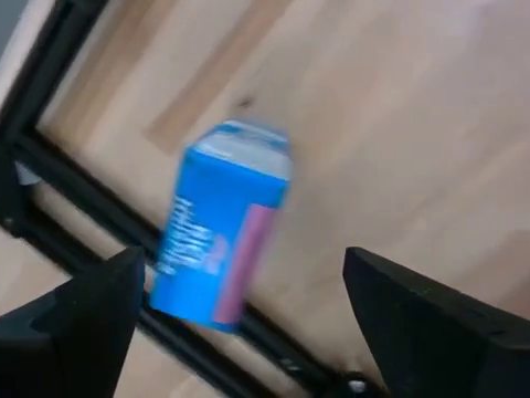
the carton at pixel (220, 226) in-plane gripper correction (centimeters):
0.9 to the left, 0.0 up
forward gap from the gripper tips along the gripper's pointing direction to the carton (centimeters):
2.8
